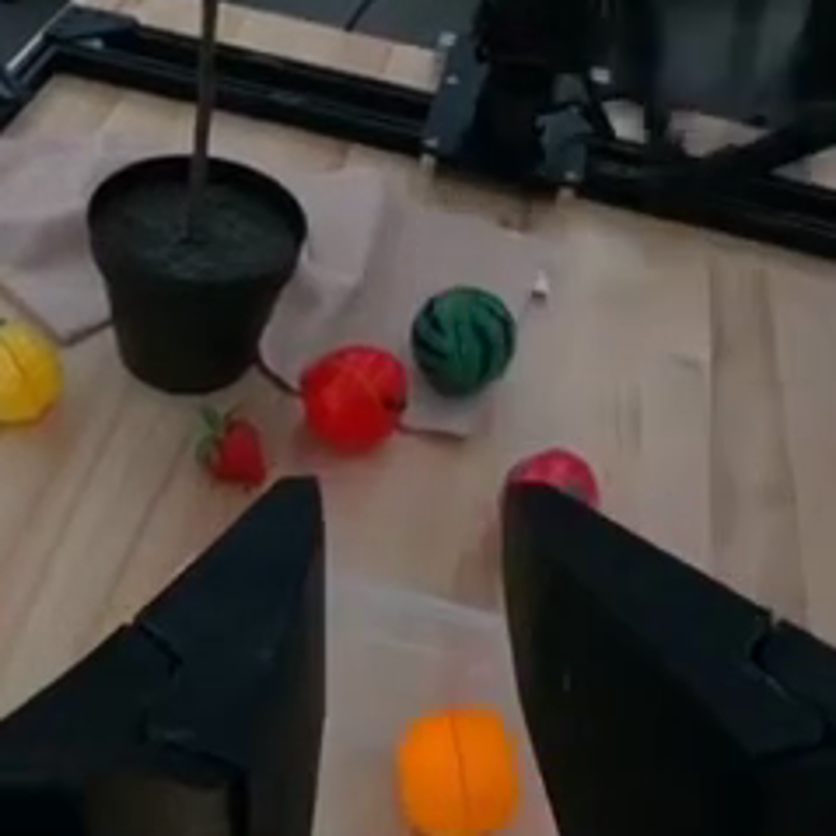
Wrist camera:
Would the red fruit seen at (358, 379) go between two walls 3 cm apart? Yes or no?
No.

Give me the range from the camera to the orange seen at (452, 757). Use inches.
Roughly 18 in.

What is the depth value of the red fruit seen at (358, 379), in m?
Its depth is about 0.62 m.

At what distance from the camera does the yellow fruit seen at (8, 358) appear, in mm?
It's about 605 mm away.

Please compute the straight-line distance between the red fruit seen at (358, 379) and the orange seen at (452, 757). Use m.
They're about 0.22 m apart.

